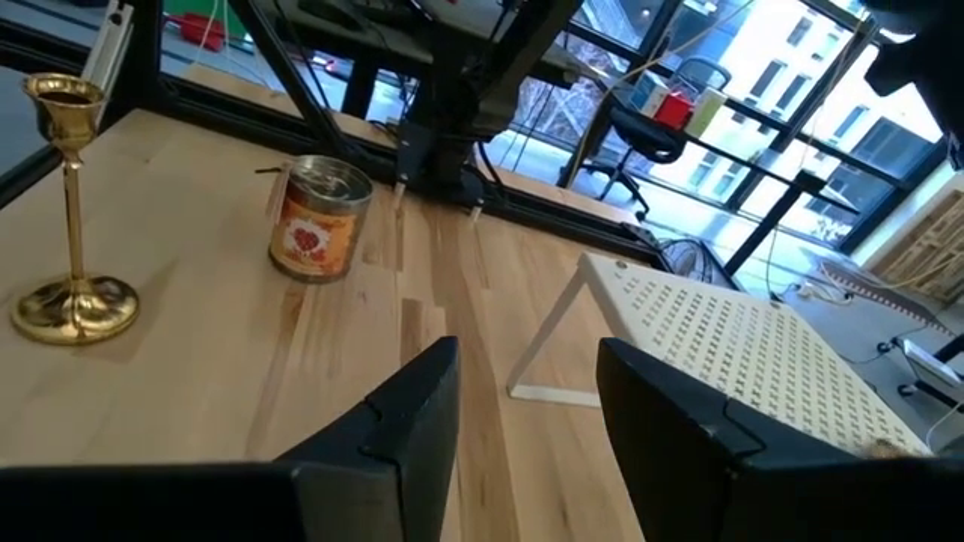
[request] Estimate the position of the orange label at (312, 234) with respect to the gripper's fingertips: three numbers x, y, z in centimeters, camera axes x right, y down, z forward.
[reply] (-16.3, -5.0, 30.4)
